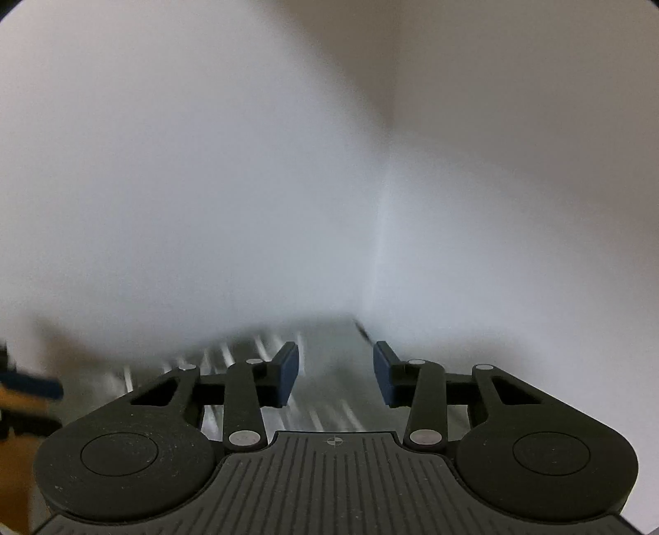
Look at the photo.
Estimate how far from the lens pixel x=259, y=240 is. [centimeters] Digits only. 31.2
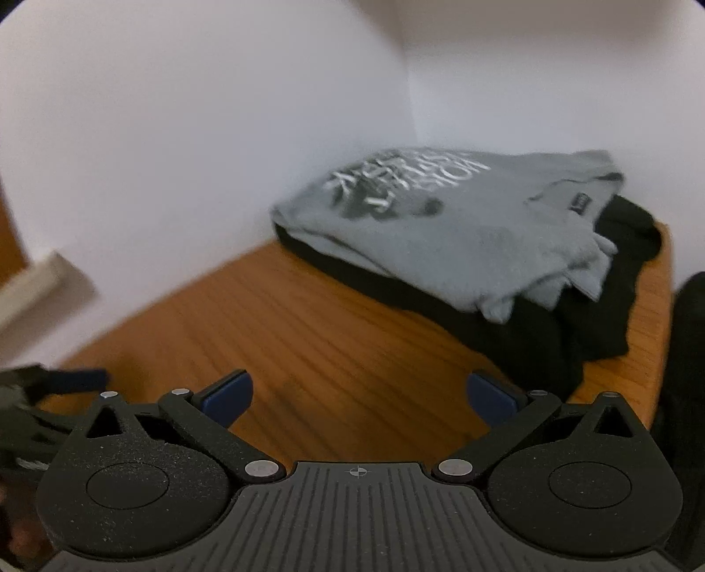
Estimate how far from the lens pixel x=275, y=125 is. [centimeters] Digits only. 34.8
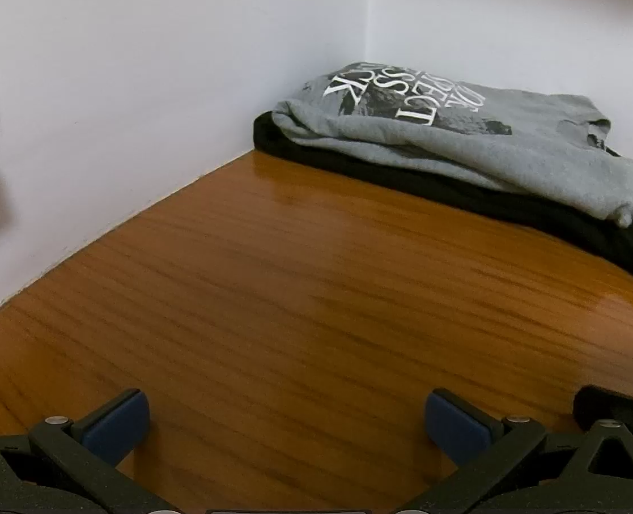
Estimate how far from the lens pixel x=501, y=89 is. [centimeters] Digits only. 49.8
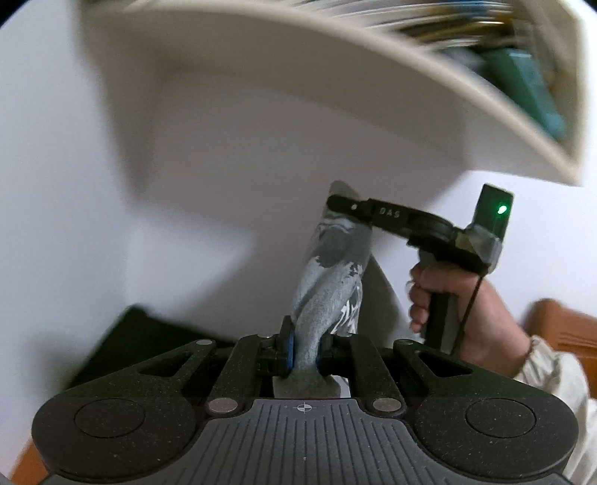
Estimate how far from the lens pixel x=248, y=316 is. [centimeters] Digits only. 41.7
